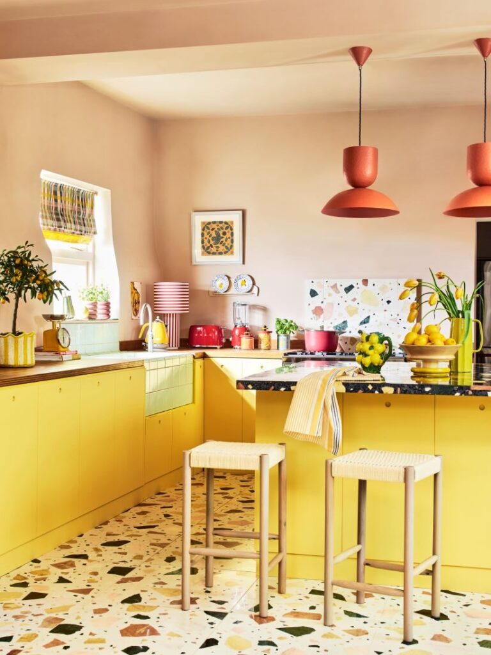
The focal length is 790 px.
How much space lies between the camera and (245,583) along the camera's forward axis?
3559 mm

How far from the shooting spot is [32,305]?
502 cm

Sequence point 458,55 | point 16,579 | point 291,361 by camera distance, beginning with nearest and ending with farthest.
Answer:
1. point 16,579
2. point 458,55
3. point 291,361

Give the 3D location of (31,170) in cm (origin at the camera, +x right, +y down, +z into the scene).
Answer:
(-139, -102, 508)

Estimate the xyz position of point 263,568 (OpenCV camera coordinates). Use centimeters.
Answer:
(7, 94, 307)

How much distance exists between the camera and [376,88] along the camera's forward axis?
5.89 m

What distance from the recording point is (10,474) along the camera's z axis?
3682 millimetres

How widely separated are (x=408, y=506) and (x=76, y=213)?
12.2ft

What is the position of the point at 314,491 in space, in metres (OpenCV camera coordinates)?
(0.32, 0.75, 3.61)

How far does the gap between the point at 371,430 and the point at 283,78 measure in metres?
3.15

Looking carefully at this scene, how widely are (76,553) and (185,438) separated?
200cm

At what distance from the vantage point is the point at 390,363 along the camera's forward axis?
14.5 ft

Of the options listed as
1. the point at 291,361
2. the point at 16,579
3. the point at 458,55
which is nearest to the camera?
the point at 16,579

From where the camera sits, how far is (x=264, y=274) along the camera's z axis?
6.81 meters

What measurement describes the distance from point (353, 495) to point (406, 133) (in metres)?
3.86

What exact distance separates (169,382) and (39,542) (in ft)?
6.16

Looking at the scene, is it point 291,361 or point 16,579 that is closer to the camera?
point 16,579

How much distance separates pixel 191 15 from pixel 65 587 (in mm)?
2827

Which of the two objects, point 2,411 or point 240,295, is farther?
point 240,295

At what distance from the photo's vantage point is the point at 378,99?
20.4ft

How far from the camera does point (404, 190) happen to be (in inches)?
256

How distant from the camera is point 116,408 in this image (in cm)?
473
